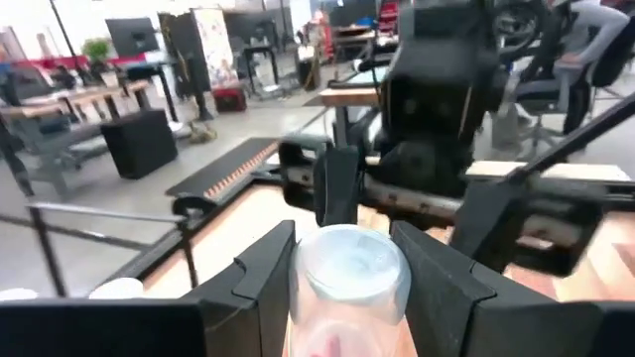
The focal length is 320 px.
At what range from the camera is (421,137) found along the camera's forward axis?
198 millimetres

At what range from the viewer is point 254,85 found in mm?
5282

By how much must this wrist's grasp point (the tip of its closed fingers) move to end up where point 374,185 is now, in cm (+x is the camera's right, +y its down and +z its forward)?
(2.3, -1.6, 8.6)

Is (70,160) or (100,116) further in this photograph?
(100,116)

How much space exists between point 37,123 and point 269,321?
3830mm

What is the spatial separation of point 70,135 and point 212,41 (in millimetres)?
2675

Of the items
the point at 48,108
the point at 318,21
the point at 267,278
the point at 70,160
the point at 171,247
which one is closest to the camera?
the point at 267,278

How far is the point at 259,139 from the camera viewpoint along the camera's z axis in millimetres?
3692

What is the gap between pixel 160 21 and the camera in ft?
12.546

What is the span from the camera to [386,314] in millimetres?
88

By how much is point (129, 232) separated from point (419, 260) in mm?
2516

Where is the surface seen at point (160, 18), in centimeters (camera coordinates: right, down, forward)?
(-191.1, -195.4, 382.1)

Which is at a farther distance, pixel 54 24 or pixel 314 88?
pixel 314 88

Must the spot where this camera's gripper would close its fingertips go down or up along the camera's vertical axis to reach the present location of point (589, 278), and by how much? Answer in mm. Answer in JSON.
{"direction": "down", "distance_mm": 102}

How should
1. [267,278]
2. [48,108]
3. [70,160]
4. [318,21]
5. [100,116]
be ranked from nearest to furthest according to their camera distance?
[267,278], [48,108], [70,160], [100,116], [318,21]

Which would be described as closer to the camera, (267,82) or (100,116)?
(100,116)

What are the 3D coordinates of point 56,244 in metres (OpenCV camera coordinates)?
(-1.780, 0.429, 2.148)

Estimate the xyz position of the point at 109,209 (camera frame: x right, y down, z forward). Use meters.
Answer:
(-1.654, 0.226, 2.512)

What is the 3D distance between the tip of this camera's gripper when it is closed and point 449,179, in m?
0.098

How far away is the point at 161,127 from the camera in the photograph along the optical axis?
10.647 ft

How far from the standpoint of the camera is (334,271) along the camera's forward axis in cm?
9.0

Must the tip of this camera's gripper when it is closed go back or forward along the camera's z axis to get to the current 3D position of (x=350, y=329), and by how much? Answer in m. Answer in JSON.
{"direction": "back", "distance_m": 0.022}

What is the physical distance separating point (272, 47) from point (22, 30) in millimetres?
3017

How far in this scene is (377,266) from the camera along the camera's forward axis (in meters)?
0.091

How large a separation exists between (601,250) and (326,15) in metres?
5.333

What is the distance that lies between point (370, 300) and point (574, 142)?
1.724 feet

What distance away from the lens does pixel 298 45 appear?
5.092 m
